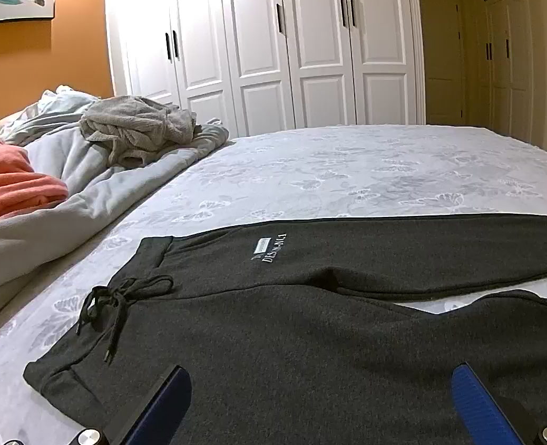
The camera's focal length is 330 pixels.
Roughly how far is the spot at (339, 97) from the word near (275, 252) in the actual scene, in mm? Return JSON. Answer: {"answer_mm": 1887}
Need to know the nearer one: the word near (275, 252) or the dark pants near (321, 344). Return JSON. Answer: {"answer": "dark pants"}
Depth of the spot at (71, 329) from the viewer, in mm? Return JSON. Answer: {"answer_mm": 318}
